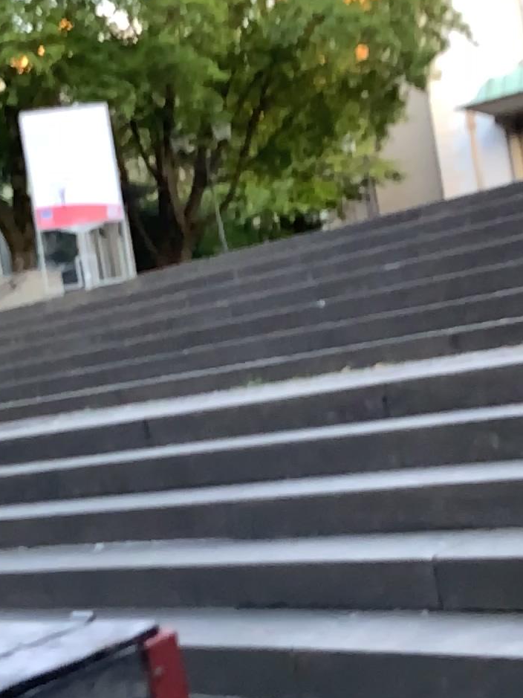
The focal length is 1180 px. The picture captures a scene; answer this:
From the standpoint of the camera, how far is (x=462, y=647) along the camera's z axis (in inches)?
113

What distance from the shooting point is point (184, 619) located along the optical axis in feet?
11.9

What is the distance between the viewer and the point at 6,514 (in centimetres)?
499

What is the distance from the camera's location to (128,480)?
4.79m

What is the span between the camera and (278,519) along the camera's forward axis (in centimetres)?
385

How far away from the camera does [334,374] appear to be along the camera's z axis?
16.2ft

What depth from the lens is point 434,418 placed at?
13.5 feet

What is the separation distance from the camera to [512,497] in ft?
11.0

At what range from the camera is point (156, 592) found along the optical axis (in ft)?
12.9
